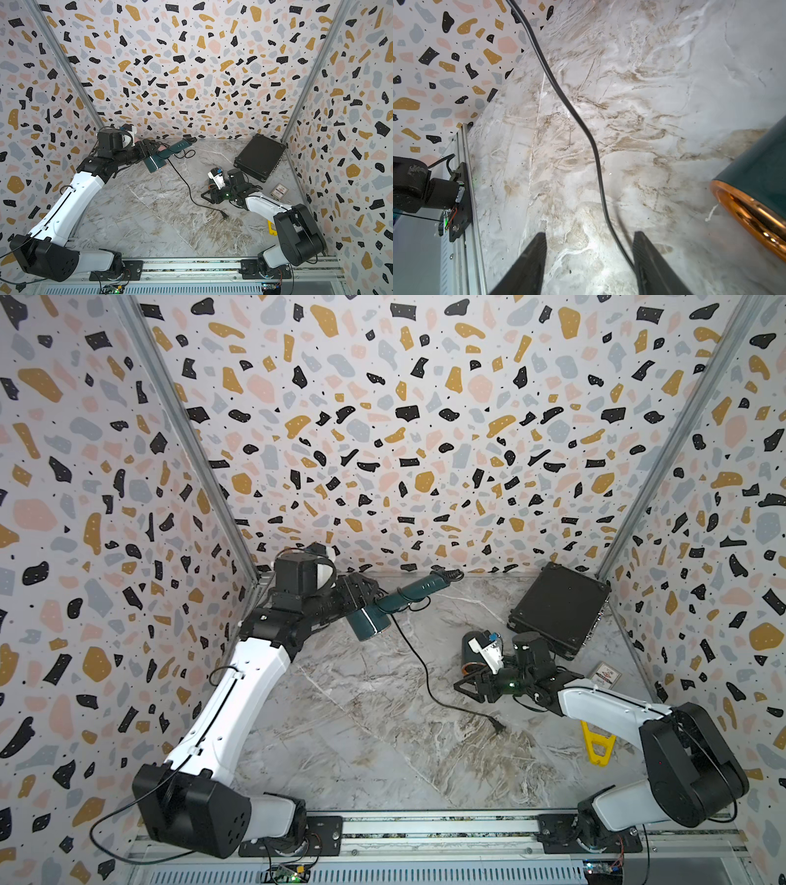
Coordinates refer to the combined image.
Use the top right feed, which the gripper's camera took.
**Question:** Could you estimate how far pixel [513, 199] is from the camera? Measure in centimeters. Return JSON.
**Answer:** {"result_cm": 30.8}

**Question:** I'd like the distance from the camera to pixel [437, 19]. Measure in centimeters. Return JSON.
**Answer:** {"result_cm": 46.4}

**Question:** Based on this photo, what's the distance between pixel [437, 19] and pixel [747, 176]? Measure in centimeters. Return JSON.
**Answer:** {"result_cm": 72.8}

**Question:** I want to know how far pixel [523, 206] is from the camera. Measure in centimeters. Return JSON.
**Answer:** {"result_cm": 28.7}

**Question:** Report the depth value at pixel [693, 49]. Measure in centimeters. Return JSON.
**Answer:** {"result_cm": 21.6}

